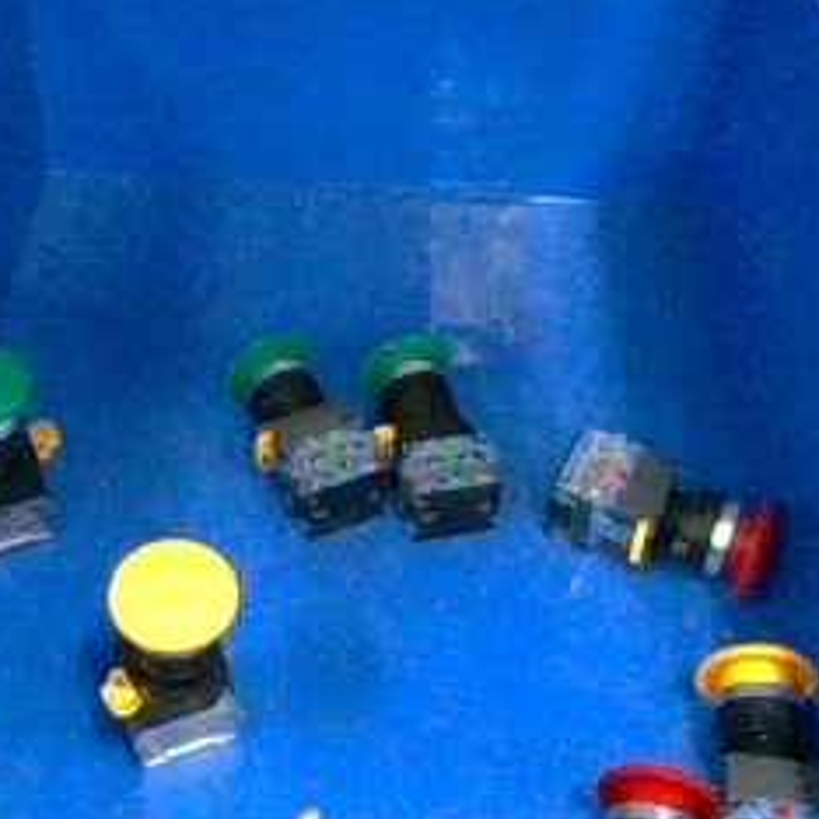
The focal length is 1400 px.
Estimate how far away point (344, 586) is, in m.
0.512
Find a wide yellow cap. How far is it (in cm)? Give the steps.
Position in the image: (176, 596)
Opposite edges: (110, 598), (239, 598)
Size in the image = 239 − 110 = 129 px
Actual size ≈ 4.0 cm
Depth = focal length × actual size ÷ size in the image = 1400 × 4.0 ÷ 129 = 43.4 cm
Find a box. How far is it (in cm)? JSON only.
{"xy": [169, 106], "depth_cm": 68.4}
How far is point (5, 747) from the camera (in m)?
0.454
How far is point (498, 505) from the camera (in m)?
0.524
